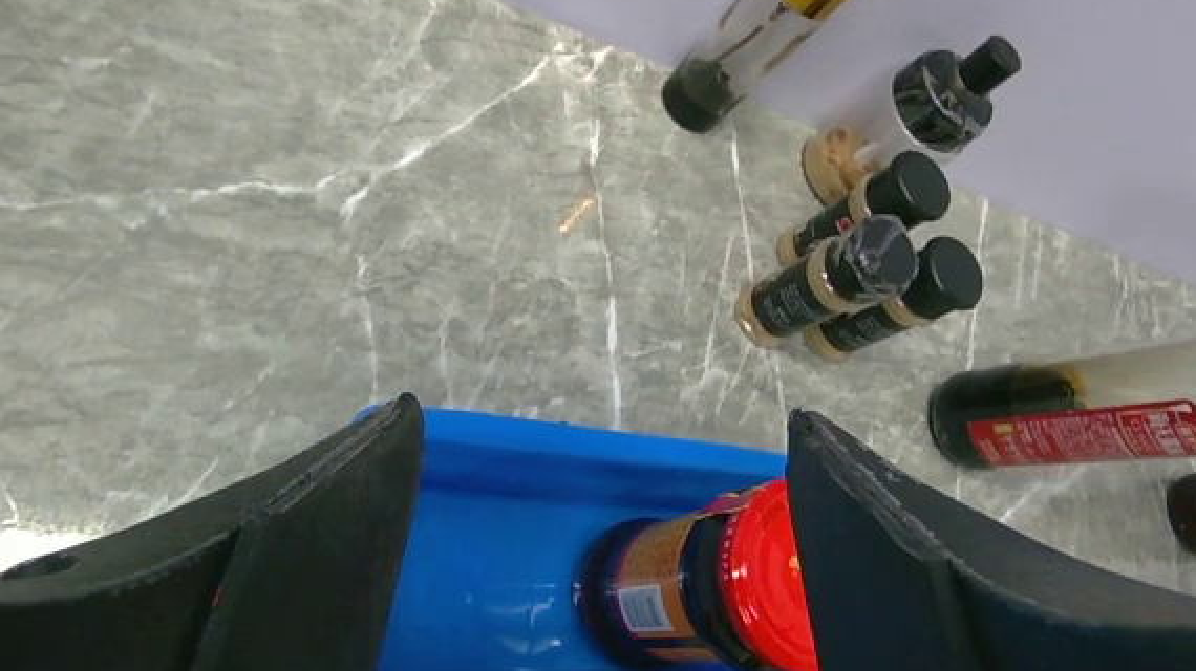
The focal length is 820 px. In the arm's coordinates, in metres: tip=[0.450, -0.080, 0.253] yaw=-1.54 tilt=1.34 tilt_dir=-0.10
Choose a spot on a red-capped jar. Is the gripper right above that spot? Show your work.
Red-capped jar: pixel (701, 588)
Going straight down, the gripper lands at: (350, 570)
Offset right in the image ~ 0.096 m
Offset up in the image ~ -0.012 m
Image right, in the arm's axes = (cos(yaw), sin(yaw)) = (cos(-1.54), sin(-1.54)) = (0.031, -1.000)
Image up, in the arm's axes = (-sin(yaw), cos(yaw)) = (1.000, 0.031)
Move = offset right * image right + offset up * image up = 0.096 * (0.031, -1.000) + (-0.012) * (1.000, 0.031) = (-0.009, -0.096) m
New position = tip + move = (0.450, -0.080) + (-0.009, -0.096) = (0.441, -0.176) m
Length of the move = sqrt((-0.009)**2 + (-0.096)**2) = 0.096 m
Lined up (within 0.02 m)? 0.096 >= 0.02, so no
